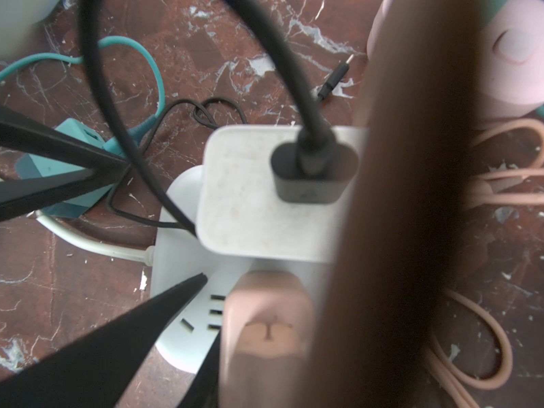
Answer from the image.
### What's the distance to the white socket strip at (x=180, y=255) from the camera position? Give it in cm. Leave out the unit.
11.4

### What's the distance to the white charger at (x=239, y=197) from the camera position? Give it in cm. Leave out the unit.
5.7

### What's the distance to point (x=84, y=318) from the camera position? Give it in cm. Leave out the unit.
14.5

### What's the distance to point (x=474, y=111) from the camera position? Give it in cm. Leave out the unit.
12.7

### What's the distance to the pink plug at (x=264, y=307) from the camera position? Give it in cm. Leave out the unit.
6.2

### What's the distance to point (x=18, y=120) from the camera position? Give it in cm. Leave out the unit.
8.1

